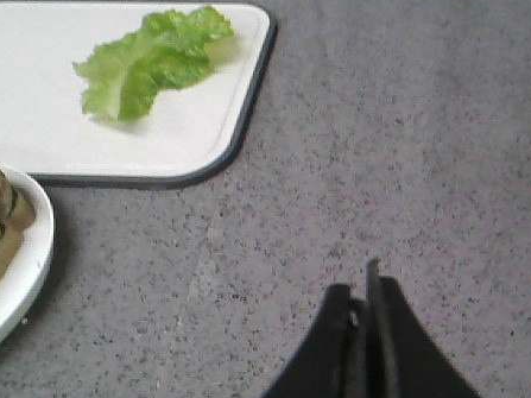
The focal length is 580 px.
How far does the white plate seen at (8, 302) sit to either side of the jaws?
20.2 centimetres left
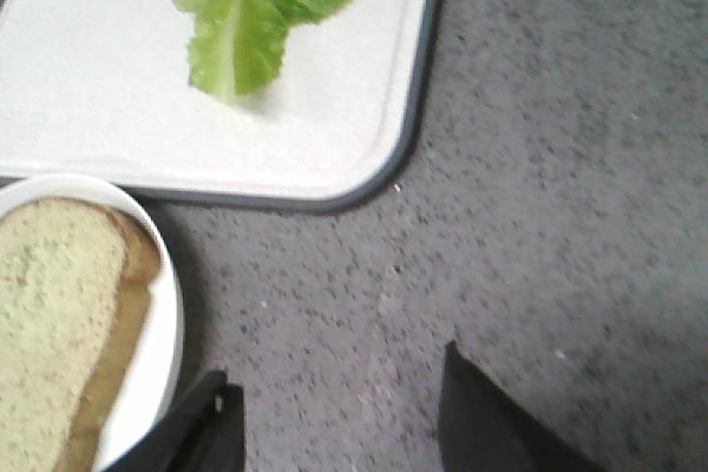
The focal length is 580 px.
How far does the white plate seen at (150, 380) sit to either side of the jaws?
8.4 centimetres left
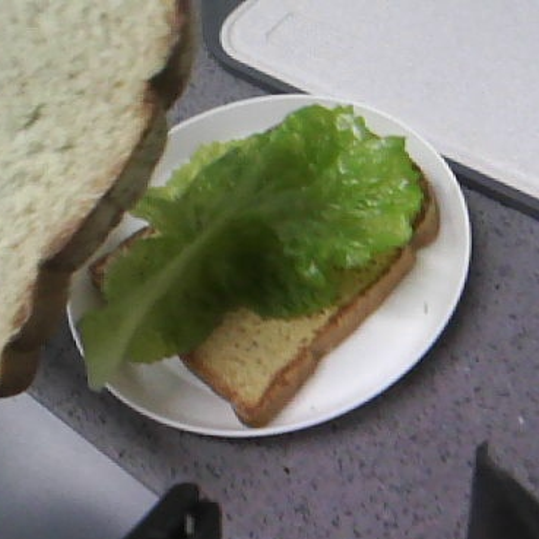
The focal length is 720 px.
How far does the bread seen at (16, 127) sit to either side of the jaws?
8.6 centimetres left
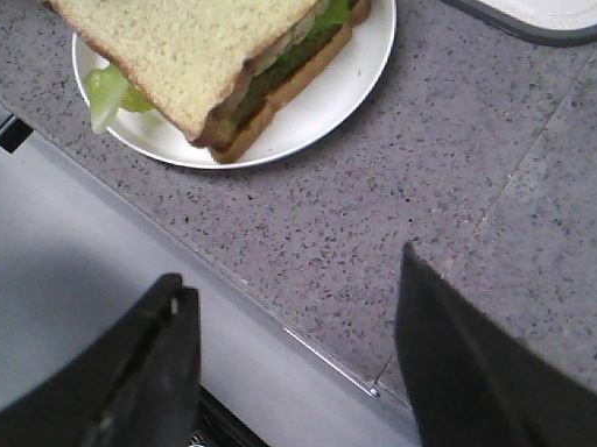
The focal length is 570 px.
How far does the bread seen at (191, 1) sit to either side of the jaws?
4.6 centimetres left
